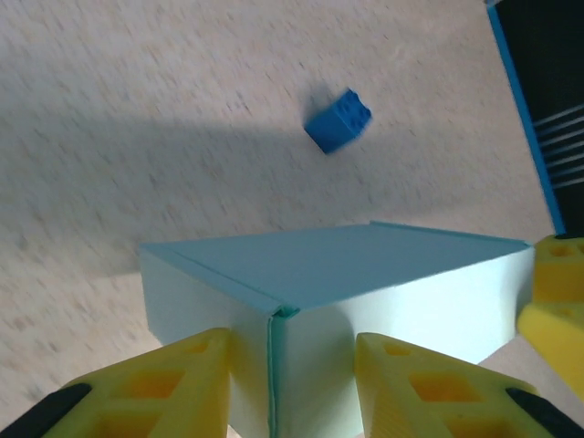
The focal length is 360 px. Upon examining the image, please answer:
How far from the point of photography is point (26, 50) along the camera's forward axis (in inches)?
7.76

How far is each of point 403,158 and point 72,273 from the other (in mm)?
308

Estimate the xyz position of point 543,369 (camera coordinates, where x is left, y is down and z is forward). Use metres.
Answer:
(-0.308, 0.184, 0.430)

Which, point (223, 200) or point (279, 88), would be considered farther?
point (279, 88)

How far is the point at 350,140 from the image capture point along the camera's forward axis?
281 millimetres

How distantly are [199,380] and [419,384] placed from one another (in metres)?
0.042

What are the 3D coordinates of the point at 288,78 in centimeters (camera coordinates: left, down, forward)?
(0.3, -12.0, 30.3)

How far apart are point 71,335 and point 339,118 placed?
222 millimetres

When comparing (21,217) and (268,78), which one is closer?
(21,217)

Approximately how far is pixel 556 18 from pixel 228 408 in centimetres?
74.7

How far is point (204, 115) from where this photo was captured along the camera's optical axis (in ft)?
0.823

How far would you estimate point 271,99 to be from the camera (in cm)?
28.7

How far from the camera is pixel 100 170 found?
0.205m

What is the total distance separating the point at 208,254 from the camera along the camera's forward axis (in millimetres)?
142

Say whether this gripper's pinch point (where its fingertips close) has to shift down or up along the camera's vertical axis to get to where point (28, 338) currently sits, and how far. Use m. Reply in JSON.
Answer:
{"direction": "down", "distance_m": 0.024}

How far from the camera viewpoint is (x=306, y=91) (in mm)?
311

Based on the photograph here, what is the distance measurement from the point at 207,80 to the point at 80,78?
8.2cm

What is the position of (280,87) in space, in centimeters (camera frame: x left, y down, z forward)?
(0.9, -10.9, 29.6)

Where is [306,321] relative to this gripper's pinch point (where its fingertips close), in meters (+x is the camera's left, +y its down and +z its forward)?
(-0.002, -0.011, -0.012)

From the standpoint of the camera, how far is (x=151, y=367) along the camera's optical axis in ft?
0.231

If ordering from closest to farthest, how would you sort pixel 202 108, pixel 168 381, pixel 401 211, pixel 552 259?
pixel 168 381
pixel 552 259
pixel 202 108
pixel 401 211

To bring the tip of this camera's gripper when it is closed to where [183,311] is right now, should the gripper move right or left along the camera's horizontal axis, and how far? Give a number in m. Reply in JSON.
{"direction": "left", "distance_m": 0.038}

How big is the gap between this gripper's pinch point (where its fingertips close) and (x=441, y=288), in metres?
0.056

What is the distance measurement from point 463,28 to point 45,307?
1.978ft

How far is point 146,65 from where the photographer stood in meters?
0.234

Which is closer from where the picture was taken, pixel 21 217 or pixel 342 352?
pixel 342 352

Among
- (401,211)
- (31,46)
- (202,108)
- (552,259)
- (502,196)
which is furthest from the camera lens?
(502,196)
